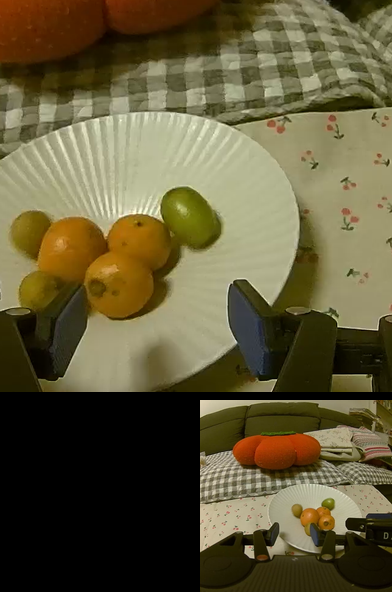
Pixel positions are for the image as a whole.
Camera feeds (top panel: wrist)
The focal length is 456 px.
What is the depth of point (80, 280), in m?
0.23
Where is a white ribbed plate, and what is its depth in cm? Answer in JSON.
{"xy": [121, 151], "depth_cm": 31.2}
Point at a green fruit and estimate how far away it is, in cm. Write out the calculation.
Location: (189, 215)
Endpoints: (169, 190), (209, 245)
Size in the image = √((209 - 169)² + (245 - 190)²) = 68 px
Actual size ≈ 3.9 cm
Depth = focal length × actual size / size in the image = 456 × 3.9 / 68 = 26.2 cm
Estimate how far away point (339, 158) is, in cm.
30.1
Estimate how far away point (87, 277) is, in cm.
22.3
